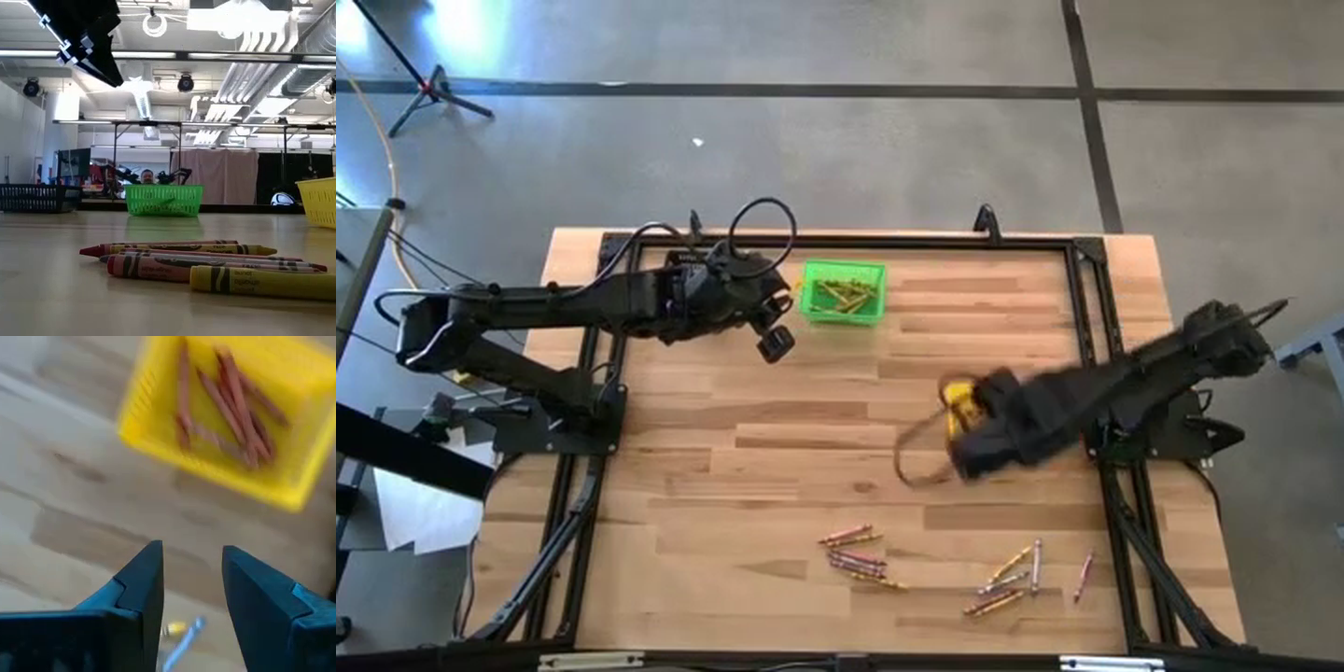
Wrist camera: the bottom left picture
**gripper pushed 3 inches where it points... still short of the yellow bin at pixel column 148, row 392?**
yes

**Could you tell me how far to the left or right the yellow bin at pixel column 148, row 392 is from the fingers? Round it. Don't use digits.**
left one inch

